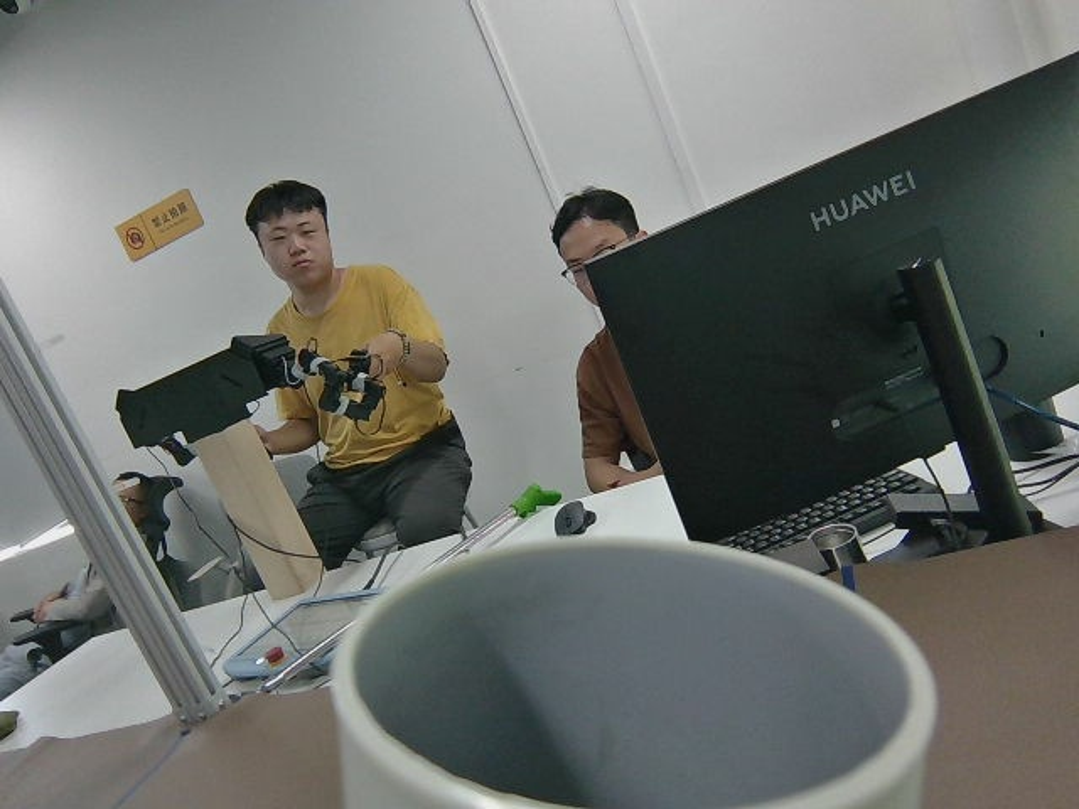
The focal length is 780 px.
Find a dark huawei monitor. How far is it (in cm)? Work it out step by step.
Pixel: (843, 337)
Opposite edges: (827, 161), (947, 443)
Size in the image = sqrt((947 - 827)**2 + (443 - 161)**2) = 306 px
True size ~ 31.7 cm
Distance from the camera = focal length * true size / size in the image = 780 * 31.7 / 306 = 80.8 cm
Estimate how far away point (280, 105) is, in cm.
275.9
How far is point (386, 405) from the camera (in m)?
2.067
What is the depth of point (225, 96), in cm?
280.1
